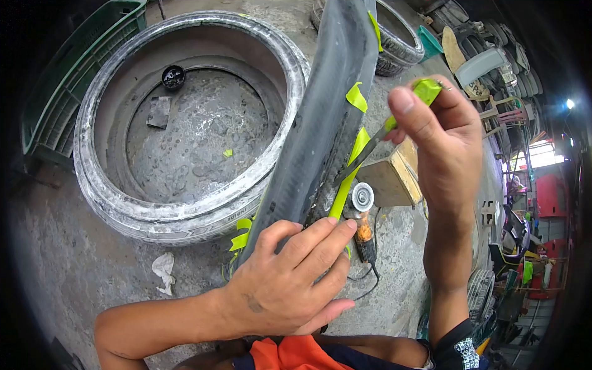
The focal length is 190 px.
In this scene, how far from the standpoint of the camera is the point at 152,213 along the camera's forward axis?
0.787 ft

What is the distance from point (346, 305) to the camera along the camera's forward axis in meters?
0.164

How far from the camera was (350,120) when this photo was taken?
16.9 centimetres

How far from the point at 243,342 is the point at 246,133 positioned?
60.0 centimetres

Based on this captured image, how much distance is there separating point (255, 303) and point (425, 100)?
20.8 centimetres

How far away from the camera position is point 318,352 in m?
0.252

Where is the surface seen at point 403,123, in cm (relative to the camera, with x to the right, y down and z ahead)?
(6.7, -4.0, 10.3)

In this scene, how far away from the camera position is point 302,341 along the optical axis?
0.966 ft

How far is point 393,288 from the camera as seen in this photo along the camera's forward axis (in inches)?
25.73

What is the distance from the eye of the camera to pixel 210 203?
27.8 cm

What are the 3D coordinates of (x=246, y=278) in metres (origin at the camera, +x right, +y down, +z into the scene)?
(-0.046, 0.085, 0.157)

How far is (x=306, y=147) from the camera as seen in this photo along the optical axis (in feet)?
0.668

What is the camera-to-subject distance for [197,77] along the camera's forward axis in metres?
0.498

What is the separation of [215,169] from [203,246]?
0.212 metres

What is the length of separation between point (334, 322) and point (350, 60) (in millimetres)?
732

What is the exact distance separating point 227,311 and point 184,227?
0.526ft

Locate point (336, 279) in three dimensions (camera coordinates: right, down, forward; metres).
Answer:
(0.036, 0.084, 0.152)

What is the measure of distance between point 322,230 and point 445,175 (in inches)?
4.31
